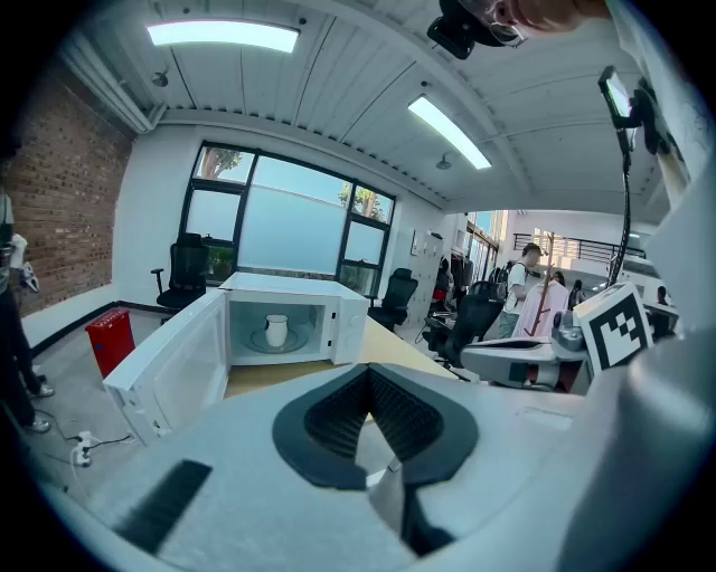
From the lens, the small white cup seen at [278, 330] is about 0.48 m away.
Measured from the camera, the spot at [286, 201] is 2.07 m away.
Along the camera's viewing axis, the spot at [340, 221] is 2.50 m out.
